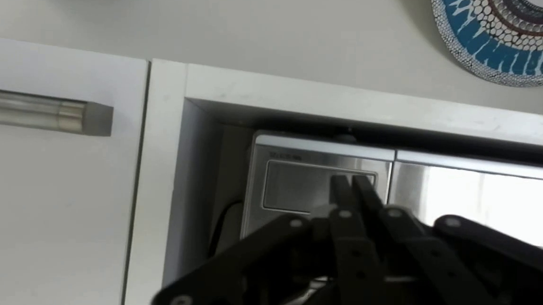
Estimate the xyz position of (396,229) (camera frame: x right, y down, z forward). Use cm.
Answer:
(4.2, 2.6, 11.4)

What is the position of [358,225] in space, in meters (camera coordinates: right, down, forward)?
(0.030, 0.025, 0.118)

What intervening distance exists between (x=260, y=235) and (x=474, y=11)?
57.4 cm

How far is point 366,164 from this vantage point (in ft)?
0.691

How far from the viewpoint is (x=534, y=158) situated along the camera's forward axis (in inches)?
10.92

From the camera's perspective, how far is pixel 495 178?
21.9 cm

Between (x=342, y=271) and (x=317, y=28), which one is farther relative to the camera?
(x=317, y=28)

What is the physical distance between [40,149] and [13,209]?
3.5 cm

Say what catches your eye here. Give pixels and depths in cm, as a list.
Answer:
- cabinet handle (38, 113): 15.6 cm

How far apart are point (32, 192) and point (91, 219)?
0.033 m

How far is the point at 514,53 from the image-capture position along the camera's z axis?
56.3 cm

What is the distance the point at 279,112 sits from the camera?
0.666 ft

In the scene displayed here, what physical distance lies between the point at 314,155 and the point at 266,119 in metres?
0.059

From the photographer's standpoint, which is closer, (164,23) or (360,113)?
(360,113)

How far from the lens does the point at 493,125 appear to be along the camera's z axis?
0.678 feet

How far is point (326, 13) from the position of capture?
57.0cm

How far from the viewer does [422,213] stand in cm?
21.5

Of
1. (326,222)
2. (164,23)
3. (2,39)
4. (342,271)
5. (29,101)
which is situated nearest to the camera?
(342,271)
